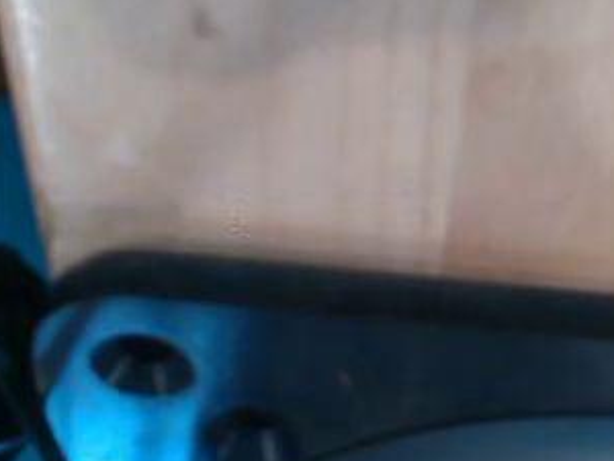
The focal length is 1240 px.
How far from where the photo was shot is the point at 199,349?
13.9 centimetres

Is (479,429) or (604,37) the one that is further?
(479,429)

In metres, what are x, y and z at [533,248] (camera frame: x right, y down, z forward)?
(0.024, 0.002, 0.129)

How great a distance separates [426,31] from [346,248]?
0.100 feet

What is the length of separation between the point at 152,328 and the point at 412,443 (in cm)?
3.1

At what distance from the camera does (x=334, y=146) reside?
12.1 cm

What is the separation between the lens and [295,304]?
0.13 m

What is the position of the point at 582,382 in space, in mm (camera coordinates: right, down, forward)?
(30, 16, 136)

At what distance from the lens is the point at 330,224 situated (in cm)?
12.9

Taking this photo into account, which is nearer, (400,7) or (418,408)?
(400,7)

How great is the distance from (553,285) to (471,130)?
0.02 meters

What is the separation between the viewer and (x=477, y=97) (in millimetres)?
114

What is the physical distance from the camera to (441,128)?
0.12 m

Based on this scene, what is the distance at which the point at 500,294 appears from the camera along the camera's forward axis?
134 millimetres

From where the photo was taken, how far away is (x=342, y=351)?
137mm

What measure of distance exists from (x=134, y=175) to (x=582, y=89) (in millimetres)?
45

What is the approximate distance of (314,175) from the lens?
0.406 ft

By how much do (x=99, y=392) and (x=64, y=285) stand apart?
15 mm

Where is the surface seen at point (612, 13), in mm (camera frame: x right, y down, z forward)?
(26, -19, 105)

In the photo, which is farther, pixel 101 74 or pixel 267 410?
pixel 267 410
